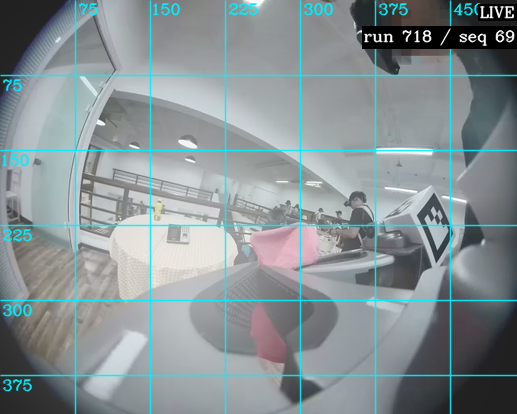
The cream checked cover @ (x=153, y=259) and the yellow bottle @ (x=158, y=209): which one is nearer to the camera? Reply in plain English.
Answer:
Out of the cream checked cover @ (x=153, y=259) and the yellow bottle @ (x=158, y=209), closest to the camera is the cream checked cover.
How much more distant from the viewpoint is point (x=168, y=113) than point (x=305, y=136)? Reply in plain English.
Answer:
Taking point (x=305, y=136) as the reference, point (x=168, y=113) is farther away by 76 cm.
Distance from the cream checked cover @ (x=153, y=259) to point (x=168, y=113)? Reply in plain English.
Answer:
The vector from point (x=168, y=113) to the cream checked cover @ (x=153, y=259) has a length of 539 cm.
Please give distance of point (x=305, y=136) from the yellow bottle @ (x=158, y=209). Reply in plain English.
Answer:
The actual distance between point (x=305, y=136) and the yellow bottle @ (x=158, y=209) is close to 310 cm.
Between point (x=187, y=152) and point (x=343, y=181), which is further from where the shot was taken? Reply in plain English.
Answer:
Of the two, point (x=343, y=181) and point (x=187, y=152), the farther is point (x=187, y=152).
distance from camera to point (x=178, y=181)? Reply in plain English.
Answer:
The estimated depth of point (x=178, y=181) from the camera is 617 cm.
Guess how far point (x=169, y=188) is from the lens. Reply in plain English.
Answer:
In this image, the depth of point (x=169, y=188) is roughly 596 cm.
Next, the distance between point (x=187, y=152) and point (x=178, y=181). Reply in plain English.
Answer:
The distance separating point (x=187, y=152) and point (x=178, y=181) is roughly 172 cm.
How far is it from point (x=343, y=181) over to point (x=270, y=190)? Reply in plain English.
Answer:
A string stretched from point (x=343, y=181) to point (x=270, y=190) would measure 477 cm.
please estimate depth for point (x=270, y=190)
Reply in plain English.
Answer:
Point (x=270, y=190) lies at roughly 803 cm from the camera.
